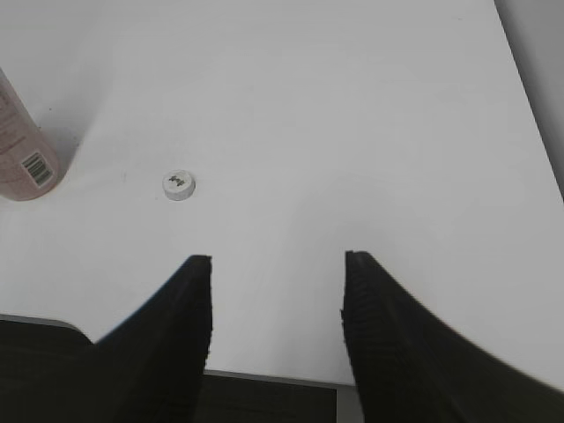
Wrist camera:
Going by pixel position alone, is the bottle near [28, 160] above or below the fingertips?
above
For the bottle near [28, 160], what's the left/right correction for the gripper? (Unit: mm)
215mm left
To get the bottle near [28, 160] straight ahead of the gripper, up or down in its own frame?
down
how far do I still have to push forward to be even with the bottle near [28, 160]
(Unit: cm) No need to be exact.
~27cm
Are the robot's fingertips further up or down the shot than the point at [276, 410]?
up
